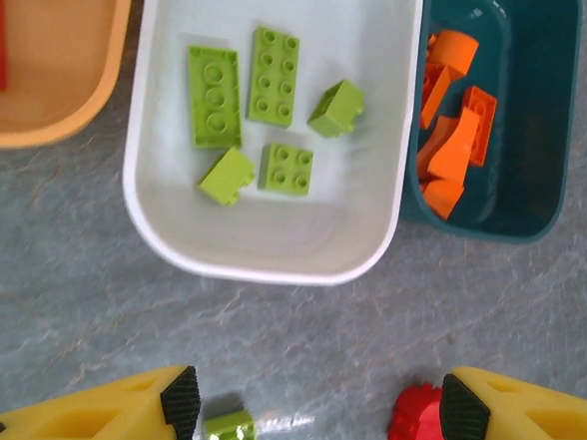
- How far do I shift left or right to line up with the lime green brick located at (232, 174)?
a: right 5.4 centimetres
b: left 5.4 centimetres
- b
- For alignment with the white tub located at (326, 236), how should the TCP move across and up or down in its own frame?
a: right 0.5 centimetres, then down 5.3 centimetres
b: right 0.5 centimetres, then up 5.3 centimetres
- a
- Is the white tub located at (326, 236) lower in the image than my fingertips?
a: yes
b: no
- b
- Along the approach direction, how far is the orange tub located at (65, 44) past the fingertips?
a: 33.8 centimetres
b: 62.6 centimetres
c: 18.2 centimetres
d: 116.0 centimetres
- c
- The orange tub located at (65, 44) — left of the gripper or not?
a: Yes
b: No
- a
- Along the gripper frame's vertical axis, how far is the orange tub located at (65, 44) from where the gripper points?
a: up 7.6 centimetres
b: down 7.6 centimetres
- a
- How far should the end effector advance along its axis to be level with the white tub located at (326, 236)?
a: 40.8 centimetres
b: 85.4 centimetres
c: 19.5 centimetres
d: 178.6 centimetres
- c
